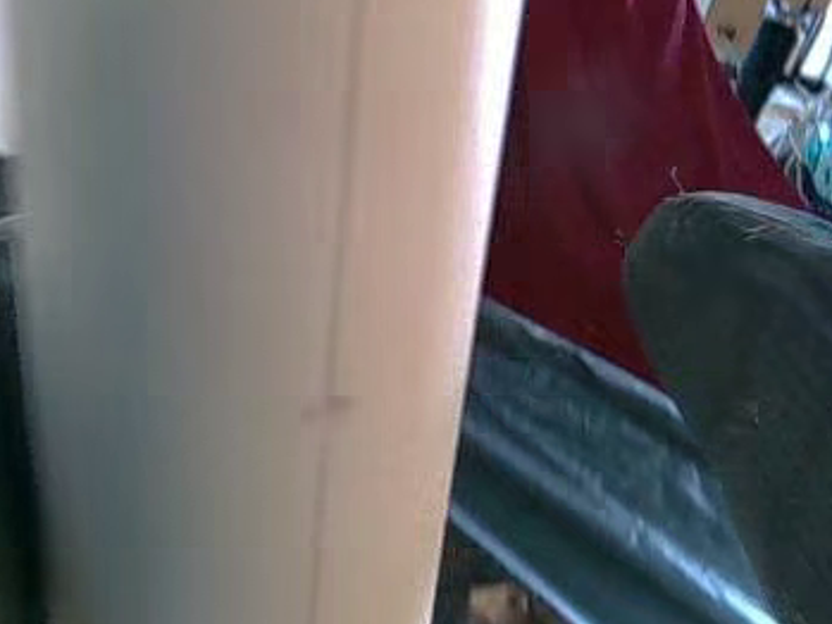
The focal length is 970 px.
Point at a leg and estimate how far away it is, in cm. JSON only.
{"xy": [256, 232], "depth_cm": 5.6}
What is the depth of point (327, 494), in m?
0.062
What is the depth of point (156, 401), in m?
0.061
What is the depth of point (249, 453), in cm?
6.1
